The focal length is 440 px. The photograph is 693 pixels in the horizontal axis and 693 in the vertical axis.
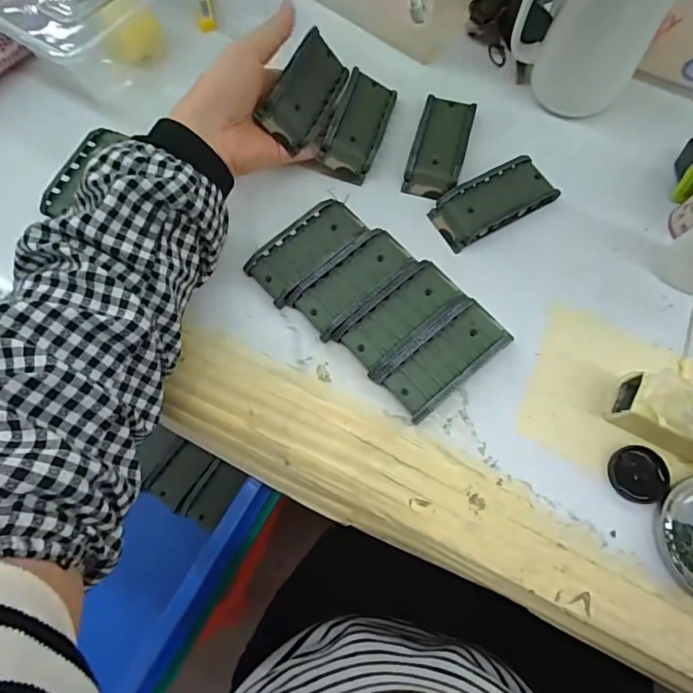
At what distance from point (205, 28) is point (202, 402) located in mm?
379

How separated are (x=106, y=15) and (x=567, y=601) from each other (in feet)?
1.897

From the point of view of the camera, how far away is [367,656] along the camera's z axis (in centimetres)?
29.0

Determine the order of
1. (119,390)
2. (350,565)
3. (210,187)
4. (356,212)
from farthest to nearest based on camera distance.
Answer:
(350,565)
(356,212)
(210,187)
(119,390)

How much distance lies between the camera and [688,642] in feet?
0.855

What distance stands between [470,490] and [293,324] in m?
0.170

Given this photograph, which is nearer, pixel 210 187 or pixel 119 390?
pixel 119 390

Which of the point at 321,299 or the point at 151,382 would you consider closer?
the point at 151,382

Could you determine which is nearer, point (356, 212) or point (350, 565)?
point (356, 212)

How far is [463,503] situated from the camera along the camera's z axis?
0.287 meters

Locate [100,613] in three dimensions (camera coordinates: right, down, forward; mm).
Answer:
(-189, 205, 337)

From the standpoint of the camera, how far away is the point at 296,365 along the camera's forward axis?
0.321 metres

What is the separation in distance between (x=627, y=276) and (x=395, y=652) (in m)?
0.321

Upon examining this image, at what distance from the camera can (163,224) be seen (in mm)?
263

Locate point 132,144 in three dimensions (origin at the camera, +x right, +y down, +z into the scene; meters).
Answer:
(-0.132, -0.124, 0.270)

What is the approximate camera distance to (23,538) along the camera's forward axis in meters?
0.169

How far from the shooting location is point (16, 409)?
0.197 metres

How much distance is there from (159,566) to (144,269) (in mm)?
273

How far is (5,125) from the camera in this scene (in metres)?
0.398

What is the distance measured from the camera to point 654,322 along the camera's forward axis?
32.8cm

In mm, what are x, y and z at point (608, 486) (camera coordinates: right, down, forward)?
(172, 92, 290)

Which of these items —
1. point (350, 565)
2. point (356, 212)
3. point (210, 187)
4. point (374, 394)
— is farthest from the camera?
point (350, 565)

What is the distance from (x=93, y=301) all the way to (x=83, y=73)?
265 millimetres
